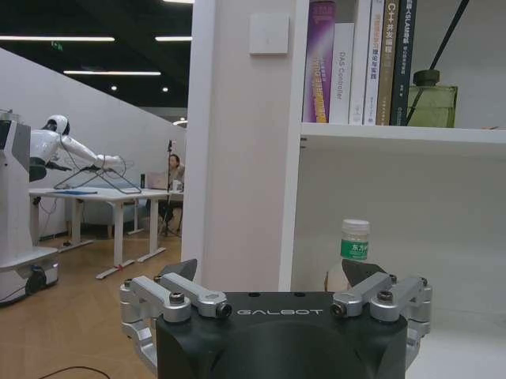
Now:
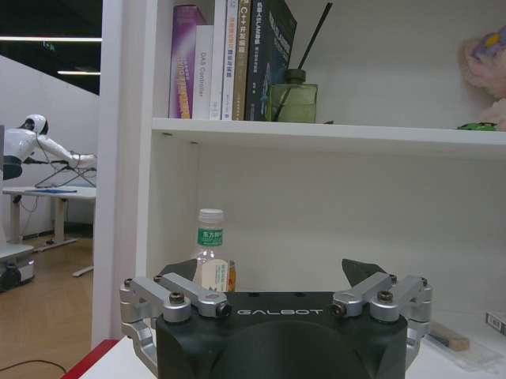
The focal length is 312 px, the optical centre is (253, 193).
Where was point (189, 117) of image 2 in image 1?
[326, 121]
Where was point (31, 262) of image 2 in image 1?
[55, 265]
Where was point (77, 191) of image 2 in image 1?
[97, 192]
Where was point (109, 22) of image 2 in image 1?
[201, 20]
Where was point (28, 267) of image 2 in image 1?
[53, 270]
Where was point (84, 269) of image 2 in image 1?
[107, 271]
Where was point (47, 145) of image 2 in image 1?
[71, 146]
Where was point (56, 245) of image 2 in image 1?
[73, 247]
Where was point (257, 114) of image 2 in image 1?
[403, 118]
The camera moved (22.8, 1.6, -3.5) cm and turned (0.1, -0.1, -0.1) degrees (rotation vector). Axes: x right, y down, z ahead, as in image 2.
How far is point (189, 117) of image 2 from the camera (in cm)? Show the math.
In image 1: (326, 121)
Lens distortion: small
Corrected for the turn = (326, 121) rotated by (-0.1, 0.1, 0.1) degrees = (327, 122)
Parallax in x = 327 - 189 = 138 px
Pixels from centre = 327 - 253 = 74 px
Depth = (focal length * move right - pixels from centre * move ahead) / parallax = (312 * 22.8 - 74 * (-3.5)) / 138 = (7113.6 - (-259)) / 138 = 7372.6 / 138 = 53.4 cm
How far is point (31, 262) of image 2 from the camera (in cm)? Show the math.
In image 1: (55, 265)
Lens distortion: small
Corrected for the turn = (55, 265) rotated by (-0.1, 0.1, 0.1) degrees = (56, 265)
Parallax in x = 56 - 31 = 25 px
Pixels from centre = 56 - 253 = -197 px
Depth = (focal length * move right - pixels from centre * move ahead) / parallax = (312 * 22.8 - (-197) * (-3.5)) / 25 = (7113.6 - 689.5) / 25 = 6424.1 / 25 = 257.0 cm
